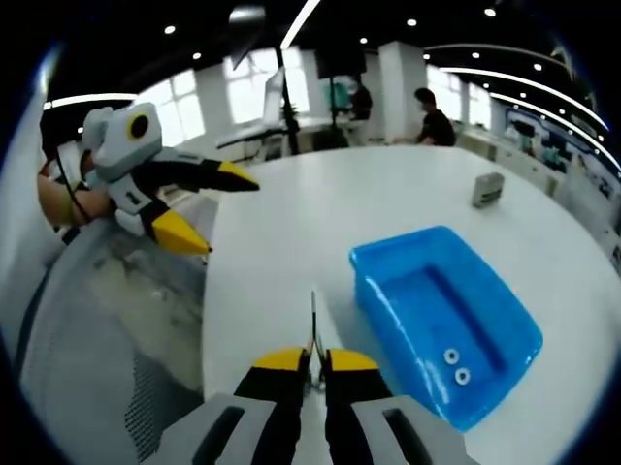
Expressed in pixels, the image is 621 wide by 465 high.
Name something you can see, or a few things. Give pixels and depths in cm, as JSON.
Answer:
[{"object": "container", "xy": [441, 314], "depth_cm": 16.7}]

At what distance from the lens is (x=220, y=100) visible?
298.8 centimetres

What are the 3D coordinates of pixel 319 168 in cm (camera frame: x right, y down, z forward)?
(1.8, -22.4, 54.4)

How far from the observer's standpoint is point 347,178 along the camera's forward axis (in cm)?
46.1

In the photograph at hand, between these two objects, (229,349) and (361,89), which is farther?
(361,89)

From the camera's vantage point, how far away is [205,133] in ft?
10.896

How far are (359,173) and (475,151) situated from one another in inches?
121.79

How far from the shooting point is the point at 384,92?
2979 mm

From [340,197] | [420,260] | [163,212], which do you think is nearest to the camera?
[163,212]

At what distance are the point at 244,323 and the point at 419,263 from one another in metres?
0.200

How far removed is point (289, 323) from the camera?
18.7 cm

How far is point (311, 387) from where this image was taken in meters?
0.136

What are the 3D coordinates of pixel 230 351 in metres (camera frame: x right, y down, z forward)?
(-0.078, 0.097, 0.165)

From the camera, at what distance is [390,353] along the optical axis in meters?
0.138

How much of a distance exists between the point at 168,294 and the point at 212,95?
449.5 cm

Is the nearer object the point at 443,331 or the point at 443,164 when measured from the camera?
the point at 443,331

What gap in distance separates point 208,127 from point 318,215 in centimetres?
436.5

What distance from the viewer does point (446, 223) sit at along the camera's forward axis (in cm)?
28.9
